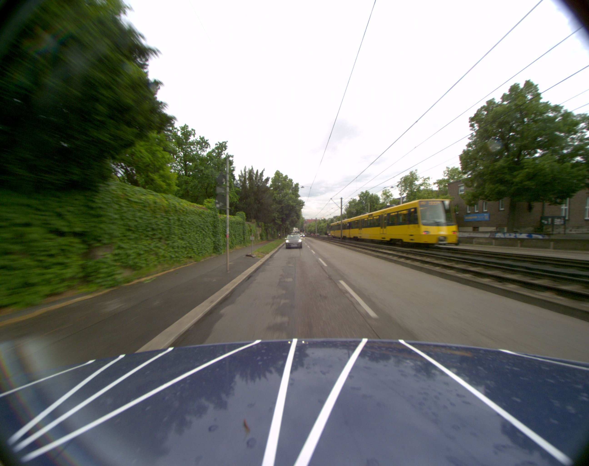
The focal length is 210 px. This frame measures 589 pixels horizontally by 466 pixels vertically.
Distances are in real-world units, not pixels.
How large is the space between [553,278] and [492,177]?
66.7ft

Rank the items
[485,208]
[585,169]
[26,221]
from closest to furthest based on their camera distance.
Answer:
1. [26,221]
2. [585,169]
3. [485,208]

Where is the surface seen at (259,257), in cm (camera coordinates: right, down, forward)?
(-233, 141, 1337)

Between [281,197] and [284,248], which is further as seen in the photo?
[281,197]

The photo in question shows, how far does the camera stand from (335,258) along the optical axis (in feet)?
42.9

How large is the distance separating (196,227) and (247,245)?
11226mm

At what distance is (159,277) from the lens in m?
7.34

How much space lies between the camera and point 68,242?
4654 millimetres

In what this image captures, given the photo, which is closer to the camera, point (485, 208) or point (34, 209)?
point (34, 209)

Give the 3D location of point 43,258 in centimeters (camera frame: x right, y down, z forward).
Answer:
(-502, 46, 412)

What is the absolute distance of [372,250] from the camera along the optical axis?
17.3 m

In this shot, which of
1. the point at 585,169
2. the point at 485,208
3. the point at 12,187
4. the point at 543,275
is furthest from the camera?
the point at 485,208

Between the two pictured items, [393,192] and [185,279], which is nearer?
[185,279]

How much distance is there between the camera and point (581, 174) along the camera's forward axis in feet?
55.3

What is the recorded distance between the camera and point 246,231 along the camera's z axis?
21.6m

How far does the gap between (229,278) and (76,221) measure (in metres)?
4.24

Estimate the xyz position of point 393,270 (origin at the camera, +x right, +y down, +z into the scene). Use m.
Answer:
(3.94, 1.43, 8.30)

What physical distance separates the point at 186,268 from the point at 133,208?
3.50 m

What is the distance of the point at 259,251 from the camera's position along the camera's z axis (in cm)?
1535

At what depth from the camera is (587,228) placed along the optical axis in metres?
24.9

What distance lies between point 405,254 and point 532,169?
16.3 m

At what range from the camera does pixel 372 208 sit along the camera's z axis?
63.7 m

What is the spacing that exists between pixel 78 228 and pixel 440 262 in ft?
42.6
